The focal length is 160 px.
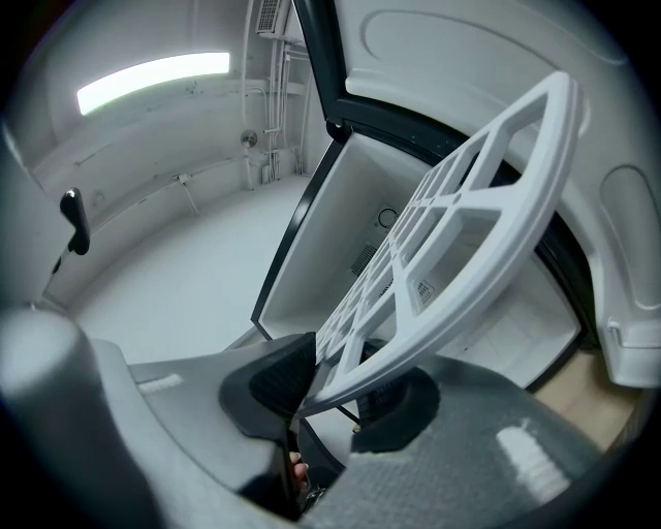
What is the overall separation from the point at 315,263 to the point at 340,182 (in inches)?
6.34

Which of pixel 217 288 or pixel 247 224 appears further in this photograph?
pixel 247 224

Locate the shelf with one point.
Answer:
(465,227)

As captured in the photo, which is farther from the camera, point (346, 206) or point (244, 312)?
point (244, 312)

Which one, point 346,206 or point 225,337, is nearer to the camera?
point 346,206

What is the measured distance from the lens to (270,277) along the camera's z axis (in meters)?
0.250

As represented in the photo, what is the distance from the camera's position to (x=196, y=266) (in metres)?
1.050

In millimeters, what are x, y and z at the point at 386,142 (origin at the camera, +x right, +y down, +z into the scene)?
(59, -125, 139)

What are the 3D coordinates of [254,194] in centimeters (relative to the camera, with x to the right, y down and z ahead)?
(-90.9, -76.4, 167.6)

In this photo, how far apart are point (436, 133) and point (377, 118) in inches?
1.90

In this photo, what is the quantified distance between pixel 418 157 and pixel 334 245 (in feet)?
0.710

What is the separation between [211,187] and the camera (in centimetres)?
136.5

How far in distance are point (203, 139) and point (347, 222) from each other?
1.874 metres

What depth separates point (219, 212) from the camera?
1.425 metres

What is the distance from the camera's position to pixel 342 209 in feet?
0.807

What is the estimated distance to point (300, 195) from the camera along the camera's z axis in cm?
178.6

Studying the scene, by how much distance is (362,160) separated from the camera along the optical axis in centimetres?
18.9

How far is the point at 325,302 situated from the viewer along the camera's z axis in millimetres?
444
